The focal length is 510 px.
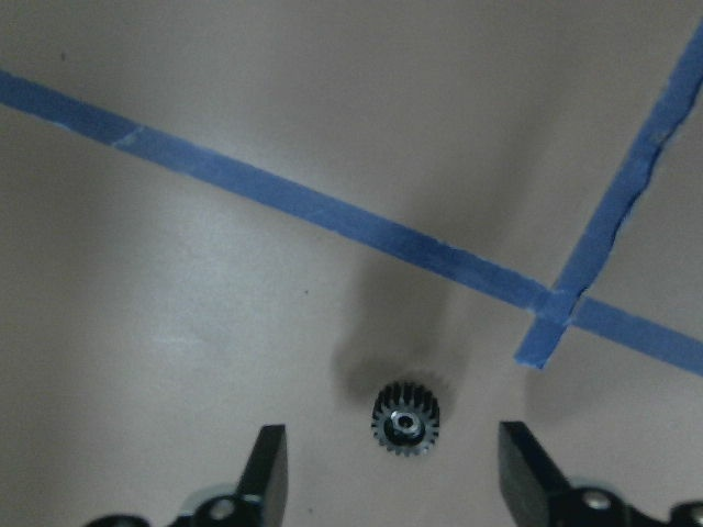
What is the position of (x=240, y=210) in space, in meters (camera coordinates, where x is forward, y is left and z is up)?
(0.158, 0.035, 0.016)

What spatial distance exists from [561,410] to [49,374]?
0.18 metres

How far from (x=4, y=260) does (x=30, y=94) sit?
0.06 m

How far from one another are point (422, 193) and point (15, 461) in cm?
19.6

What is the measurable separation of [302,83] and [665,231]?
0.357 ft

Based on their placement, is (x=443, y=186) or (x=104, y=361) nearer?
(x=443, y=186)

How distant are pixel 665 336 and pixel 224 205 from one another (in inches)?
5.43

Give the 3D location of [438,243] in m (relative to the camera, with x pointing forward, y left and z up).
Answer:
(0.152, -0.025, 0.006)

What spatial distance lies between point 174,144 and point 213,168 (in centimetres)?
1.4

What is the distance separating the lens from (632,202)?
14.0 centimetres

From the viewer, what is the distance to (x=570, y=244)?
14.6 cm

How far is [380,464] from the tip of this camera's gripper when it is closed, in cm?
2.4

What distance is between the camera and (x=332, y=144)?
147 millimetres

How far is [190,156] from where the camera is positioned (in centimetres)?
15.5

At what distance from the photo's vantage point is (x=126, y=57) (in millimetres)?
148

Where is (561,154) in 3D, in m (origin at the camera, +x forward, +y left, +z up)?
(0.139, -0.057, 0.030)

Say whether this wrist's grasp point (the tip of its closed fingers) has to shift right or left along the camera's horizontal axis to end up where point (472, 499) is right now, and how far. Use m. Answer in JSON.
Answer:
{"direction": "right", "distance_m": 0.030}

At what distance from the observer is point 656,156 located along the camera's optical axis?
13.6 centimetres

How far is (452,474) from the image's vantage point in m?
0.18

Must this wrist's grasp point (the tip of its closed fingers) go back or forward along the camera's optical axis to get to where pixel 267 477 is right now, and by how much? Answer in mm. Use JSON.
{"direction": "back", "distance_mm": 37}

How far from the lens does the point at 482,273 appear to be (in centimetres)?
15.3

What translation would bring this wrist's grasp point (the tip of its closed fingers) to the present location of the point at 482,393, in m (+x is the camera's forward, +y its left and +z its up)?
(0.005, -0.030, 0.016)

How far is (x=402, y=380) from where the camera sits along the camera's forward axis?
6.62 inches

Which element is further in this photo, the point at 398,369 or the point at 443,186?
the point at 398,369
